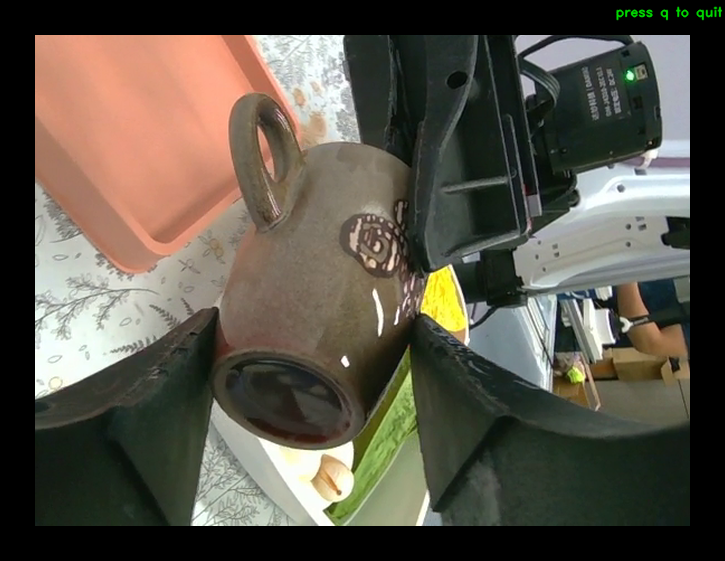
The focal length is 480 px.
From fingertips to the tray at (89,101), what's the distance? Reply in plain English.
It's 26.2 centimetres.
